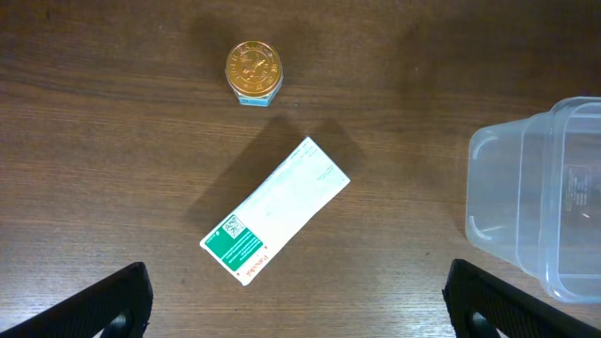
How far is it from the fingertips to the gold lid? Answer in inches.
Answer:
7 inches
